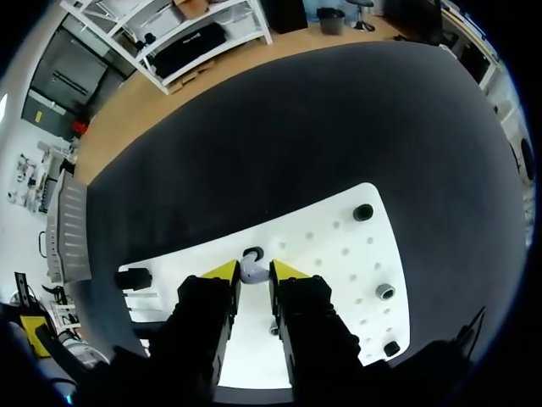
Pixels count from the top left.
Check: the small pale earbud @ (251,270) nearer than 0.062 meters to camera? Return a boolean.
False

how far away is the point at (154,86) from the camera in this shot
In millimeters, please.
1640 millimeters.

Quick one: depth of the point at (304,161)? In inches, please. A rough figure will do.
5 inches.

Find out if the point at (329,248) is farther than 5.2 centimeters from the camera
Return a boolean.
True

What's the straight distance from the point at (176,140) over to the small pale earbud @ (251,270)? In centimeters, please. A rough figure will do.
17 centimeters.

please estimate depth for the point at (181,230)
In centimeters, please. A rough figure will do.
16 centimeters.

